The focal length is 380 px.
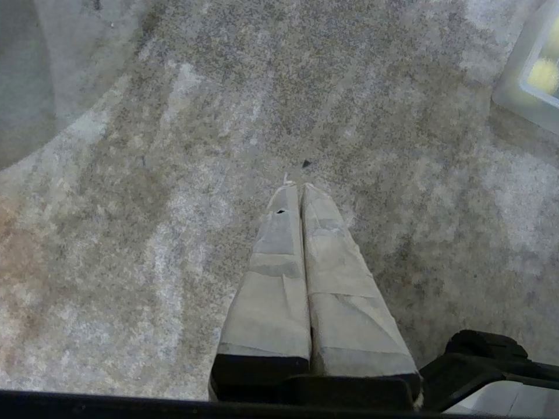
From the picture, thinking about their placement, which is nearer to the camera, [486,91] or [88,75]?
[88,75]

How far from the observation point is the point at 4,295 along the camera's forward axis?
0.54 meters

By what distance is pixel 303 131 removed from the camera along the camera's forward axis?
1.940ft

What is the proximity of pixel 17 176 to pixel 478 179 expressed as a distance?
28.17 inches

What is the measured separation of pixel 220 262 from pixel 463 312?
15.19 inches

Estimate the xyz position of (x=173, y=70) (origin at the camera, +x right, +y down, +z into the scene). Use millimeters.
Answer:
(-165, -217, 580)

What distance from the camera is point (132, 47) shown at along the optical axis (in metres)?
0.58

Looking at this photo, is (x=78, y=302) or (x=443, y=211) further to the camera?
(x=443, y=211)

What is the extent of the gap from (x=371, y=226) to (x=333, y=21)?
0.33 metres

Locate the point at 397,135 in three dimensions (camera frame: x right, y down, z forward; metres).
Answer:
(0.186, -0.116, 0.603)

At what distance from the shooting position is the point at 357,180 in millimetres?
594

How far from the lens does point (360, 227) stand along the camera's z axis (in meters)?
0.59

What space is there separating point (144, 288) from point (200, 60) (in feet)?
1.19

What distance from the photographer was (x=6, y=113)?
55.6 centimetres

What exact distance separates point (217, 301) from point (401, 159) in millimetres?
361

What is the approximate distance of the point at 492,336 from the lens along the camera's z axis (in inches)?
20.49

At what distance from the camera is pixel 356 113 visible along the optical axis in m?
0.60

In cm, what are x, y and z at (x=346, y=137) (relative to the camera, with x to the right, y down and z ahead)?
(10.4, -11.4, 59.6)

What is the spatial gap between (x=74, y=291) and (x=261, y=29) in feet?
1.63

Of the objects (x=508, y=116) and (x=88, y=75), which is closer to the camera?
(x=88, y=75)

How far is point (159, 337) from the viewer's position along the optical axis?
55.5cm
